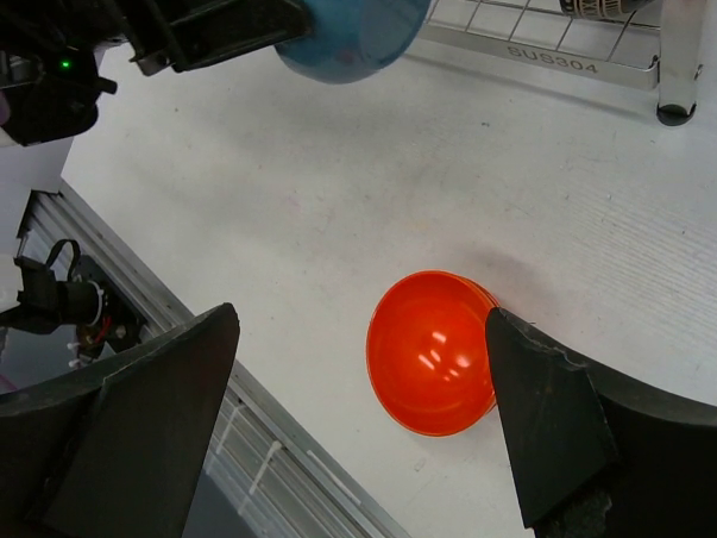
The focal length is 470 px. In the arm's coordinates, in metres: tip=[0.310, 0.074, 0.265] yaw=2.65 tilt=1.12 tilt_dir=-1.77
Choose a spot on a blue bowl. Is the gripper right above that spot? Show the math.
Blue bowl: pixel (369, 16)
Going straight down, the gripper lands at: (537, 331)
Gap right in the image ≈ -0.032 m
Gap up in the image ≈ 0.154 m
Image right, in the arm's axes = (cos(yaw), sin(yaw)) = (cos(2.65), sin(2.65)) = (-0.882, 0.472)
Image up, in the arm's axes = (-sin(yaw), cos(yaw)) = (-0.472, -0.882)
Move = gap right × image right + gap up × image up = -0.032 × (-0.882, 0.472) + 0.154 × (-0.472, -0.882) = (-0.044, -0.151) m
Target = tip + move = (0.310, 0.074) + (-0.044, -0.151) = (0.266, -0.077) m
Distance to move = √((-0.044)² + (-0.151)²) = 0.157 m
Lined up (within 0.02 m)? 0.157 ≥ 0.02, so no
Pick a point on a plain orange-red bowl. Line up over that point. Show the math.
Plain orange-red bowl: pixel (426, 336)
Going straight down, the gripper lands at: (537, 331)
Gap right in the image ≈ -0.069 m
Gap up in the image ≈ -0.004 m
Image right, in the arm's axes = (cos(yaw), sin(yaw)) = (cos(2.65), sin(2.65)) = (-0.882, 0.472)
Image up, in the arm's axes = (-sin(yaw), cos(yaw)) = (-0.472, -0.882)
Move = gap right × image right + gap up × image up = -0.069 × (-0.882, 0.472) + (-0.004) × (-0.472, -0.882) = (0.063, -0.029) m
Target = tip + move = (0.310, 0.074) + (0.063, -0.029) = (0.373, 0.045) m
Distance to move = √(0.063² + (-0.029)²) = 0.069 m
Lined up before the move (within 0.02 m)? 0.069 ≥ 0.02, so no
